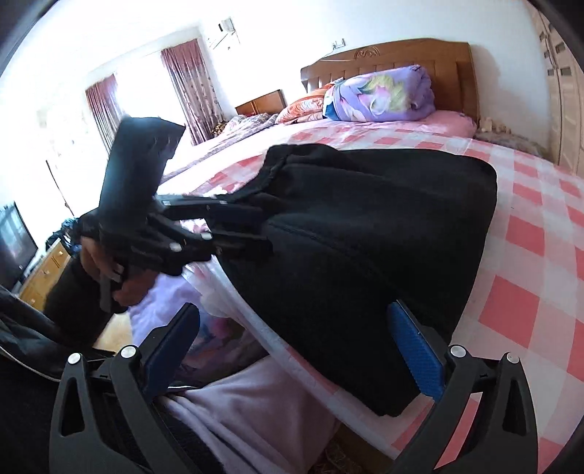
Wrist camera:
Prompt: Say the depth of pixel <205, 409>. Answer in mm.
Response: Estimated at 204 mm.

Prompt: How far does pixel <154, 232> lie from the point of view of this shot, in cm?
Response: Roughly 13.2 cm.

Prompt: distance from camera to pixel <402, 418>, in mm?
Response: 97 mm from the camera.

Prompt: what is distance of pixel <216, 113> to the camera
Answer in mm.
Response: It's roughly 3718 mm from the lens.

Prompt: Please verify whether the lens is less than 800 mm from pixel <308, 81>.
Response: no

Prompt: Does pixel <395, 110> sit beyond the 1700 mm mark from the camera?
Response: no

